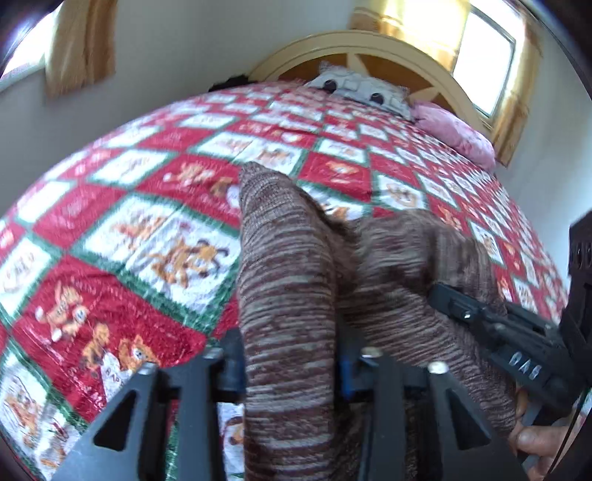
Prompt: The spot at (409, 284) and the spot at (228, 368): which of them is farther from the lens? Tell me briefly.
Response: The spot at (409, 284).

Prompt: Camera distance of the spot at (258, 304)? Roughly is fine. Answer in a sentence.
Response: It's about 8cm away.

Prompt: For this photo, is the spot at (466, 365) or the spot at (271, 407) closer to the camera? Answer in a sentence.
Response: It looks like the spot at (271, 407) is nearer.

